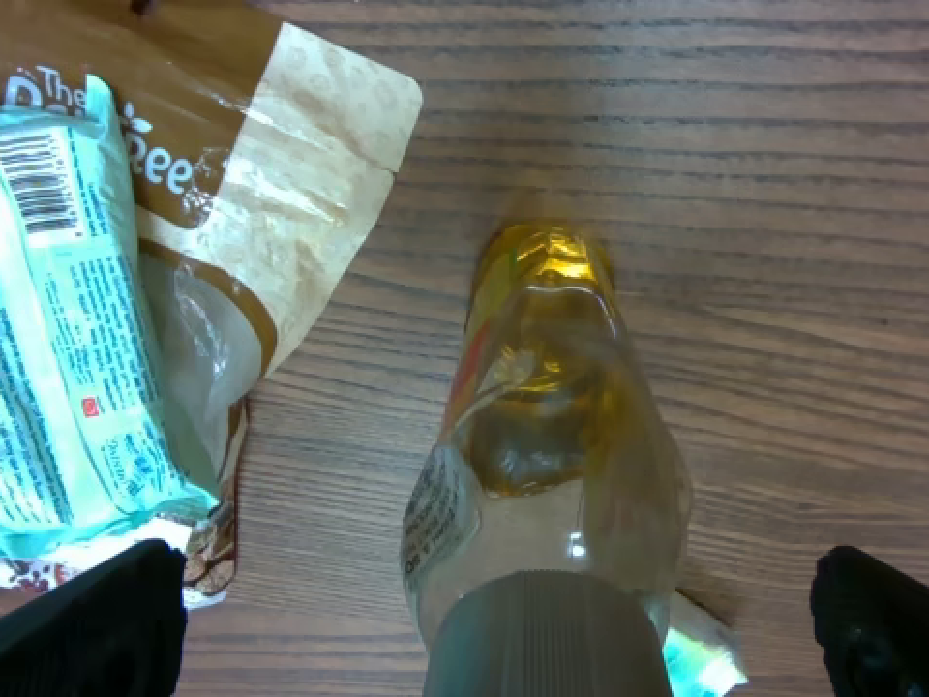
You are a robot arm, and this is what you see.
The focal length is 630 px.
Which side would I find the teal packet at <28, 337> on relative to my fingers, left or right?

left

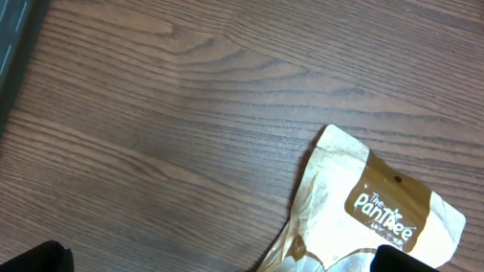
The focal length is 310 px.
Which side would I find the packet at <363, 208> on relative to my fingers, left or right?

right

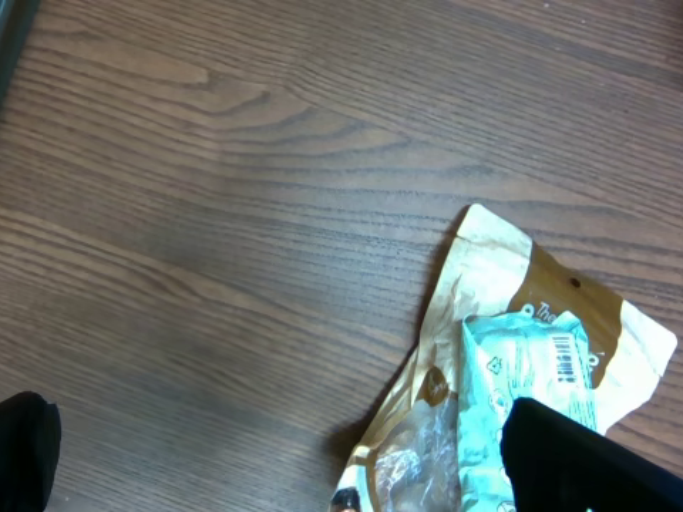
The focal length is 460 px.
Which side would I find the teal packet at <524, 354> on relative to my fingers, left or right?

right

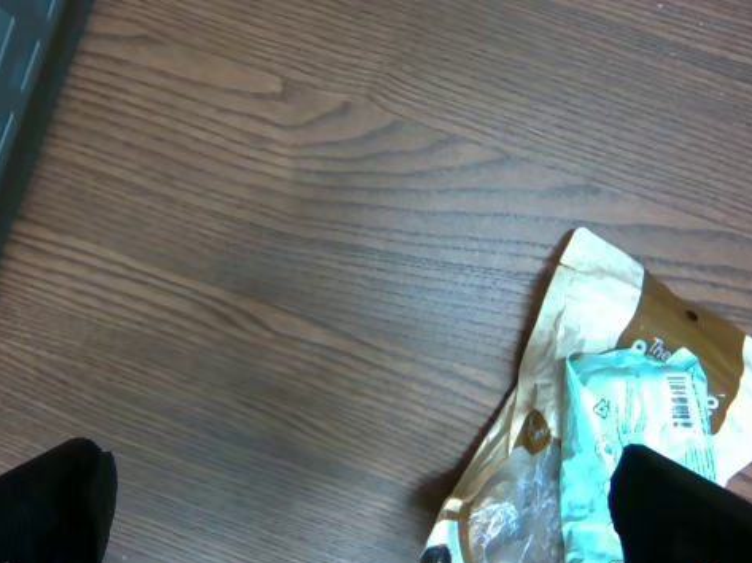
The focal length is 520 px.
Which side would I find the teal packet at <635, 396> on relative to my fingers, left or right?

right

